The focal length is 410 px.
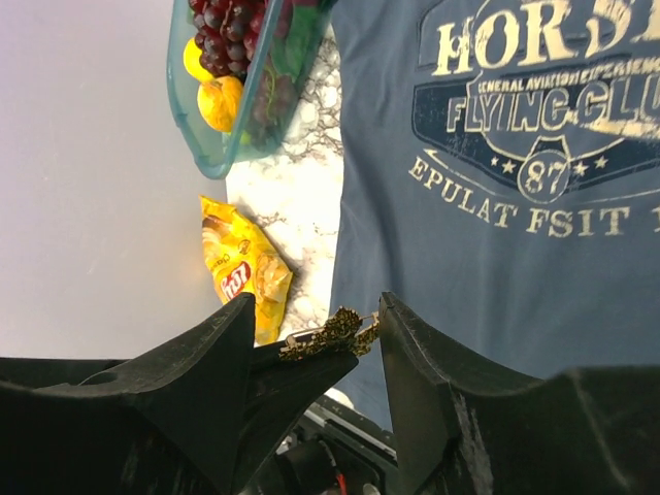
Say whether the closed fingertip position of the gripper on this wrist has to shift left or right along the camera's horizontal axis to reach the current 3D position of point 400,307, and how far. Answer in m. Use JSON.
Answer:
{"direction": "right", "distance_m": 0.027}

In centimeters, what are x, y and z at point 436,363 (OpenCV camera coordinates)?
(2.1, 2.3, 8.2)

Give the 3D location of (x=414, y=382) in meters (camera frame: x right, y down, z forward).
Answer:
(0.017, 0.028, 0.086)

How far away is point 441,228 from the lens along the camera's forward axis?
34.3 cm

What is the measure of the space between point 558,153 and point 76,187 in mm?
605

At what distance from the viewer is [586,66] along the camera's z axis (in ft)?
0.793

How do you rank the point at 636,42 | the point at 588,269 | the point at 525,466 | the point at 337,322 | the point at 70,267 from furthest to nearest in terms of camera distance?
1. the point at 70,267
2. the point at 588,269
3. the point at 636,42
4. the point at 337,322
5. the point at 525,466

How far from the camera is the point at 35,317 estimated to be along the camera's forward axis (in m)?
0.558

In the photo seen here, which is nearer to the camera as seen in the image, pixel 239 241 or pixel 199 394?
pixel 199 394

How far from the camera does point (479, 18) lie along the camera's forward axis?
29.3 cm

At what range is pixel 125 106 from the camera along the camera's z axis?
1.996 feet

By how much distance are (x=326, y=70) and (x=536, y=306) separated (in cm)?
32.0

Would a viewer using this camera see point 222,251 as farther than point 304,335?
Yes

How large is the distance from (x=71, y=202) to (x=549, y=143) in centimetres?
60.3

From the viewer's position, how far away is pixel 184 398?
0.077 meters

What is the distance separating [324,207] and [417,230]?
0.143 meters

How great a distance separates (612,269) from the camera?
0.805ft

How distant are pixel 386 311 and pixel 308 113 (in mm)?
391

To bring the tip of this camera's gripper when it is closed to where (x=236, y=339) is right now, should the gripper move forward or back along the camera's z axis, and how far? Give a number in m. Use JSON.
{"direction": "back", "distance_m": 0.032}

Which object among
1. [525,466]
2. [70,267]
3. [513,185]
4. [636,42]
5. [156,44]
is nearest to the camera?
[525,466]

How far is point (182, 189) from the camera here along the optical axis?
67.0cm

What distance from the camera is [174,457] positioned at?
73 millimetres

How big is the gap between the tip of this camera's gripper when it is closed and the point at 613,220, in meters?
0.202

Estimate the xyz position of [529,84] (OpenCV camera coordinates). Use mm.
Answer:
(133, -112, 270)

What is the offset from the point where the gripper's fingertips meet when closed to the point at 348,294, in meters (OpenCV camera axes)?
(0.023, 0.030, 0.301)

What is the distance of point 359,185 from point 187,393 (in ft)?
1.065

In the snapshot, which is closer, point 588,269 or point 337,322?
point 337,322
